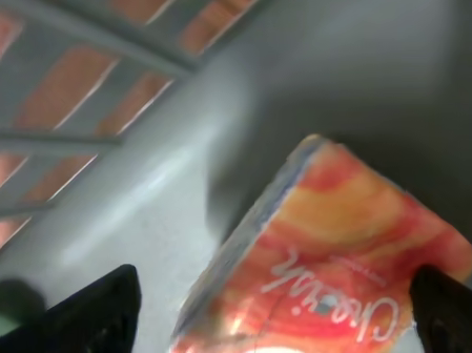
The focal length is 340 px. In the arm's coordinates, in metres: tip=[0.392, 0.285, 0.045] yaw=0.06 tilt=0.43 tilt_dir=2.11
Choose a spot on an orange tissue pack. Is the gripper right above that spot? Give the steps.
Orange tissue pack: pixel (300, 290)
Where the gripper would land: (269, 285)
Error right in the image: about 0.009 m
Error up in the image: about 0.003 m
Image right, in the arm's axes = (cos(yaw), sin(yaw)) = (cos(0.06), sin(0.06)) = (0.998, 0.060)
Image up, in the arm's axes = (-sin(yaw), cos(yaw)) = (-0.060, 0.998)
Move = error right * image right + error up * image up = 0.009 * (0.998, 0.060) + 0.003 * (-0.060, 0.998) = (0.009, 0.004) m
Goal = tip + move = (0.392, 0.285) + (0.009, 0.004) = (0.401, 0.289) m
Distance to move = sqrt(0.009^2 + 0.004^2) = 0.010 m
Lined up (within 0.02 m)? 0.010 < 0.02, so yes
